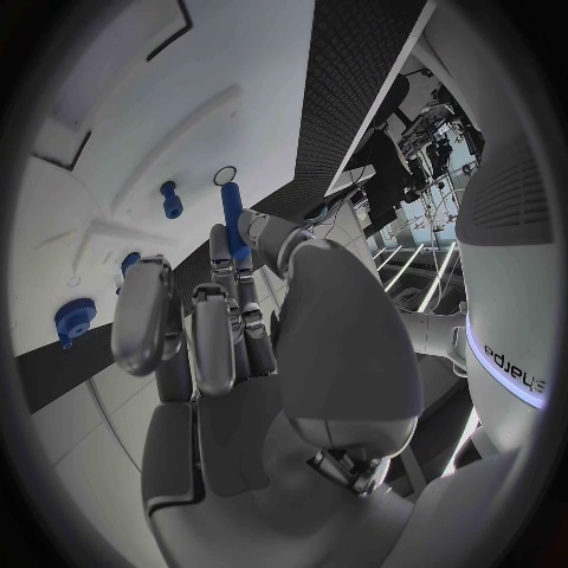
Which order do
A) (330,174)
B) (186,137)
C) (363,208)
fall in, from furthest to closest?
(363,208) → (330,174) → (186,137)

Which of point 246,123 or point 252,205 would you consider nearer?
point 246,123

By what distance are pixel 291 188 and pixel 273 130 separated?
158 mm

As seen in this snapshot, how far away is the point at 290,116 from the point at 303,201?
0.29m

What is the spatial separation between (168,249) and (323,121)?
0.712 feet

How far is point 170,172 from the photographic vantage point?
0.276 ft

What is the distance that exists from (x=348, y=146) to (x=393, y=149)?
130.9cm

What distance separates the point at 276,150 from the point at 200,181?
3.11 inches

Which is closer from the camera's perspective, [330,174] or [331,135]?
[331,135]

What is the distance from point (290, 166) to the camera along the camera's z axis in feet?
0.60

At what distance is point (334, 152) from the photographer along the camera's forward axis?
215mm

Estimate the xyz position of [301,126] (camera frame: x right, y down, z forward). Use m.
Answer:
(0.022, -0.126, 0.129)

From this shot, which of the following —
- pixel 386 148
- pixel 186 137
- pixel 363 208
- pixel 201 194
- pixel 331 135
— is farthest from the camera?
pixel 363 208

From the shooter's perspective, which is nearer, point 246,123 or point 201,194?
point 246,123

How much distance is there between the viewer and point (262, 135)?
0.11 metres

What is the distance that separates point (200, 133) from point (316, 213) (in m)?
0.52

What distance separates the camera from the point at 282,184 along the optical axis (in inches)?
8.50

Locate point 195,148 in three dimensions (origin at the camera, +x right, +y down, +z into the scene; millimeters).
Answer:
(-56, -72, 83)

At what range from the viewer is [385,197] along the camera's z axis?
100.2 centimetres

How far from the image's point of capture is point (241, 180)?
149 millimetres

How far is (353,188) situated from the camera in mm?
554

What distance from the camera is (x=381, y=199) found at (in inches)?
39.61

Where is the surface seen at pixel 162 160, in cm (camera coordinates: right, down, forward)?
(-7.3, -6.2, 7.2)
